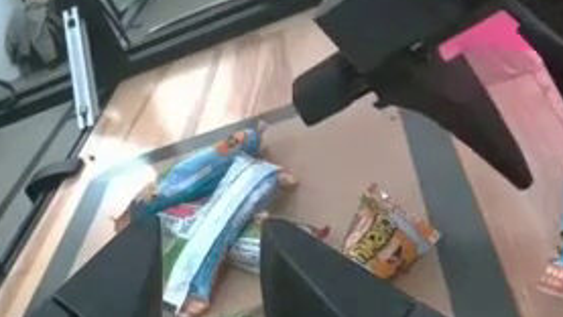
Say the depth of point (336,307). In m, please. 0.076 metres from the camera.
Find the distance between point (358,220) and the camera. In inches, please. Estimated at 14.4 inches.
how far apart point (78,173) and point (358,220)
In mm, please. My estimate is 347 millimetres.
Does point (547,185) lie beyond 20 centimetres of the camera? Yes
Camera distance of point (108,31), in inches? Estimated at 30.0 inches.
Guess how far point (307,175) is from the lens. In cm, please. About 46.2 centimetres.
